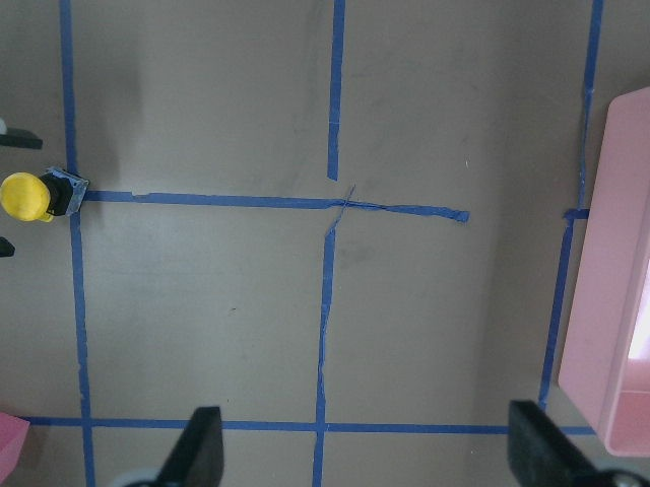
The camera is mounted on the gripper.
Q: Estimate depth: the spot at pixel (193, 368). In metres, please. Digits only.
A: 0.48
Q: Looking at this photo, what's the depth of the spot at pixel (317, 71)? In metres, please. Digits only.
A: 0.43
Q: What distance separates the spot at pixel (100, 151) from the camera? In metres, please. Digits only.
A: 0.43
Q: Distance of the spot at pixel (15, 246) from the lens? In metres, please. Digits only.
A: 0.45
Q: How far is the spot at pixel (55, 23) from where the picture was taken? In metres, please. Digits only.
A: 0.41
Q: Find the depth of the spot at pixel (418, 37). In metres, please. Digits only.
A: 0.42
